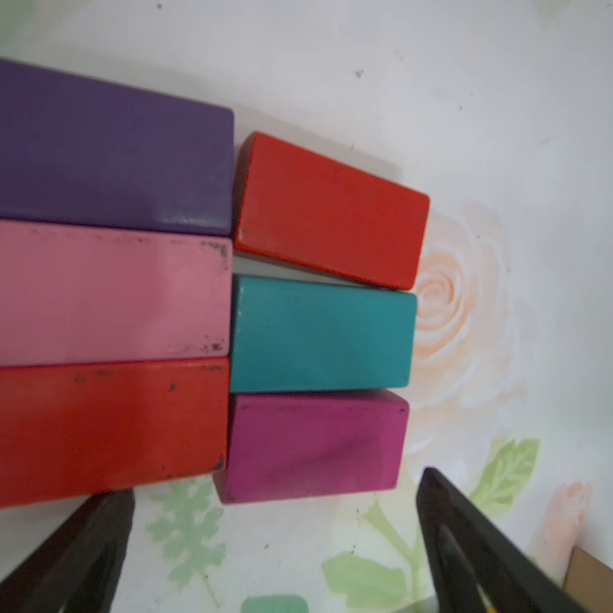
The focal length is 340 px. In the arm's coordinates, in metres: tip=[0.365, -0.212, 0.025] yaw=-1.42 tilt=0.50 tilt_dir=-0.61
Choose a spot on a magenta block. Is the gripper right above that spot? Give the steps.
Magenta block: at (312, 448)
Going straight down, the gripper lands at: (275, 483)
Gap right in the image ≈ 0.012 m
Gap up in the image ≈ 0.007 m
Image right, in the arm's axes = (cos(yaw), sin(yaw)) = (cos(-1.42), sin(-1.42)) = (0.150, -0.989)
Image up, in the arm's axes = (-sin(yaw), cos(yaw)) = (0.989, 0.150)
Move = gap right * image right + gap up * image up = 0.012 * (0.150, -0.989) + 0.007 * (0.989, 0.150) = (0.009, -0.011) m
Target = tip + move = (0.365, -0.212) + (0.009, -0.011) = (0.374, -0.223) m
Distance to move = sqrt(0.009^2 + (-0.011)^2) = 0.014 m
Lined up (within 0.02 m)? 0.014 < 0.02, so yes
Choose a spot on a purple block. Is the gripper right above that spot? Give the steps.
Purple block: at (76, 143)
Going straight down, the gripper lands at: (275, 483)
Gap right in the image ≈ -0.044 m
Gap up in the image ≈ 0.083 m
Image right, in the arm's axes = (cos(yaw), sin(yaw)) = (cos(-1.42), sin(-1.42)) = (0.150, -0.989)
Image up, in the arm's axes = (-sin(yaw), cos(yaw)) = (0.989, 0.150)
Move = gap right * image right + gap up * image up = -0.044 * (0.150, -0.989) + 0.083 * (0.989, 0.150) = (0.075, 0.056) m
Target = tip + move = (0.365, -0.212) + (0.075, 0.056) = (0.440, -0.156) m
Distance to move = sqrt(0.075^2 + 0.056^2) = 0.094 m
Lined up (within 0.02 m)? 0.094 >= 0.02, so no
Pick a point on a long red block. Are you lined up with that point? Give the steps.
Long red block: at (76, 429)
Going straight down, the gripper lands at: (275, 483)
Gap right in the image ≈ -0.048 m
Gap up in the image ≈ 0.025 m
Image right, in the arm's axes = (cos(yaw), sin(yaw)) = (cos(-1.42), sin(-1.42)) = (0.150, -0.989)
Image up, in the arm's axes = (-sin(yaw), cos(yaw)) = (0.989, 0.150)
Move = gap right * image right + gap up * image up = -0.048 * (0.150, -0.989) + 0.025 * (0.989, 0.150) = (0.018, 0.051) m
Target = tip + move = (0.365, -0.212) + (0.018, 0.051) = (0.383, -0.161) m
Distance to move = sqrt(0.018^2 + 0.051^2) = 0.054 m
Lined up (within 0.02 m)? 0.054 >= 0.02, so no
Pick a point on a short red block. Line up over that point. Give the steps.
Short red block: at (330, 212)
Going straight down, the gripper lands at: (275, 483)
Gap right in the image ≈ 0.018 m
Gap up in the image ≈ 0.072 m
Image right, in the arm's axes = (cos(yaw), sin(yaw)) = (cos(-1.42), sin(-1.42)) = (0.150, -0.989)
Image up, in the arm's axes = (-sin(yaw), cos(yaw)) = (0.989, 0.150)
Move = gap right * image right + gap up * image up = 0.018 * (0.150, -0.989) + 0.072 * (0.989, 0.150) = (0.074, -0.007) m
Target = tip + move = (0.365, -0.212) + (0.074, -0.007) = (0.439, -0.219) m
Distance to move = sqrt(0.074^2 + (-0.007)^2) = 0.074 m
Lined up before the move (within 0.02 m)? 0.074 >= 0.02, so no
